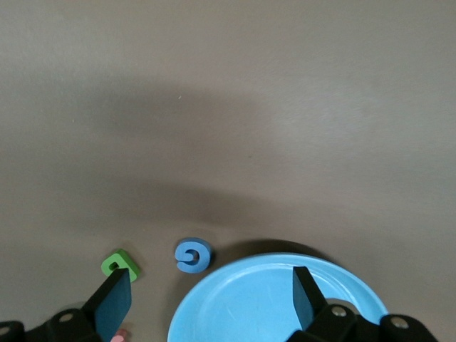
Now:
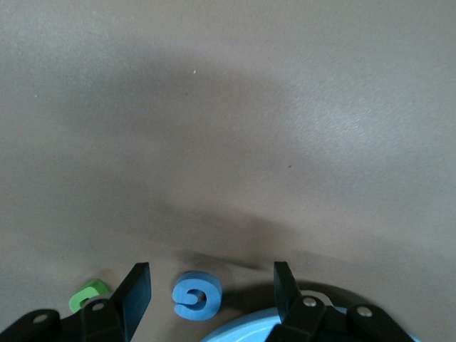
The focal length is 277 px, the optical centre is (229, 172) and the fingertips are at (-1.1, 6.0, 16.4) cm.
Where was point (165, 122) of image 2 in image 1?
[162, 132]
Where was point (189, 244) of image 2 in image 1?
[185, 216]
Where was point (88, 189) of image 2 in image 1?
[111, 182]
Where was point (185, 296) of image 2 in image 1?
[184, 254]
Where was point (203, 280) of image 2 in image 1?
[197, 242]
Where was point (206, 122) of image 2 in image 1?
[191, 130]
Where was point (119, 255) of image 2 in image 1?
[135, 229]
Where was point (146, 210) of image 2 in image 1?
[153, 195]
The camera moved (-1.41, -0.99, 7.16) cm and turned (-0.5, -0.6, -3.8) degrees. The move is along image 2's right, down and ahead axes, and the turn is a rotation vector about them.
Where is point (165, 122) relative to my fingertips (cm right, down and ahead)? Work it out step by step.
In image 1: (162, 132)
Lens distortion: small
Without the rotation = (162, 132) rotated by (0.5, 0.6, 3.8) degrees = (168, 125)
Disparity in x = 168 - 165 = 3 px, too small to triangulate
Depth by eye ≈ 15.8 cm
Right of the camera = (x - centre x) · depth / focal length = (165 - 229) · 15.8 / 277 = -3.7 cm
Down from the camera = (y - centre y) · depth / focal length = (122 - 172) · 15.8 / 277 = -2.9 cm
From the fingertips = (right, down, depth) - fingertips = (-3.7, -2.9, 15.8) - (-1.1, 6.0, 16.4) = (-2.6, -8.9, -0.6) cm
Between the fingers? no
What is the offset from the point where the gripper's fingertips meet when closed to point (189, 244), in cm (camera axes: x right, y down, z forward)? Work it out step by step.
In image 1: (185, 216)
Lens distortion: small
Without the rotation = (185, 216) rotated by (0.5, 0.6, 3.8) degrees = (185, 211)
Disparity in y = 211 - 244 = -33 px
Pixels from centre = 211 - 172 = 39 px
Depth = (focal length · move down - pixels from centre · move ahead) / disparity = (277 · (-0.99) - 39 · 7.16) / (-33) = (-274.23 - 279.24) / (-33) = -553.47 / (-33) = 16.8 cm
Right of the camera = (x - centre x) · depth / focal length = (189 - 229) · 16.8 / 277 = -2.4 cm
Down from the camera = (y - centre y) · depth / focal length = (244 - 172) · 16.8 / 277 = 4.4 cm
From the fingertips = (right, down, depth) - fingertips = (-2.4, 4.4, 16.8) - (-1.1, 6.0, 16.4) = (-1.3, -1.6, 0.4) cm
Between the fingers? maybe
